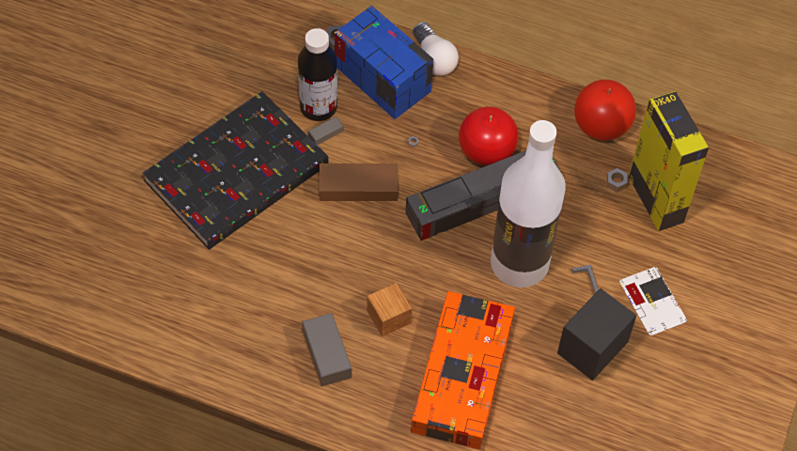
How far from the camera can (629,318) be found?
2.069 meters

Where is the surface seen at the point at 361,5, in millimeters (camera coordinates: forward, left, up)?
(3461, 75, 448)

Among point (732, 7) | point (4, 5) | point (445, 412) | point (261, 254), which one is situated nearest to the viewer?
point (445, 412)

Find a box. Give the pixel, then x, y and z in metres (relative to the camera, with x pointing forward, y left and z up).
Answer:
[462, 370], at (2.069, -0.078, -0.176)

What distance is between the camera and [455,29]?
343.6 centimetres

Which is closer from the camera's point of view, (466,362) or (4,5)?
(466,362)

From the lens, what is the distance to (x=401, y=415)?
2076 millimetres

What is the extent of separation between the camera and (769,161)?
228.0 centimetres

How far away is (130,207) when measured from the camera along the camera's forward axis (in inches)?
87.29

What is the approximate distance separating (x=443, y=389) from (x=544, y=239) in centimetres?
22.1

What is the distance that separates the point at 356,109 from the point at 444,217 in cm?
22.6

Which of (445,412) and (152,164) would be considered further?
(152,164)

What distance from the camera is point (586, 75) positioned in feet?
11.111

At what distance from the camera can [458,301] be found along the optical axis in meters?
2.118

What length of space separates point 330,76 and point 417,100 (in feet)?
0.489

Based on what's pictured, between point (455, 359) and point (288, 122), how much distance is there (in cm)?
41.6

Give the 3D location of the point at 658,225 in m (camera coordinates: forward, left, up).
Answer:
(2.212, -0.337, 0.001)

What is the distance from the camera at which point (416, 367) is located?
2.110 m
